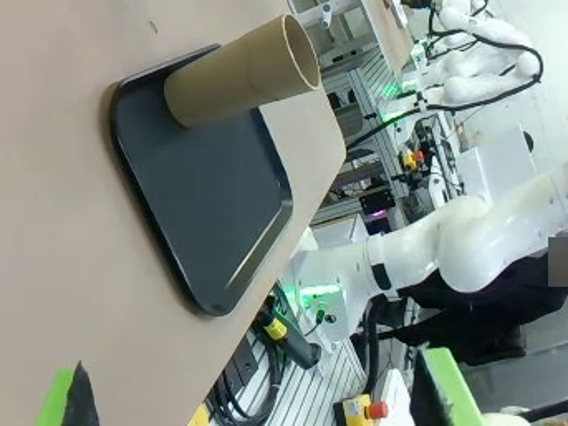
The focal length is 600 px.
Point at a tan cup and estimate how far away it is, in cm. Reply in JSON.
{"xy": [267, 65], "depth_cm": 59.3}
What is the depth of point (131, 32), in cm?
64.5
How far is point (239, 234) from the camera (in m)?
0.713
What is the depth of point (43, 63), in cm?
50.4
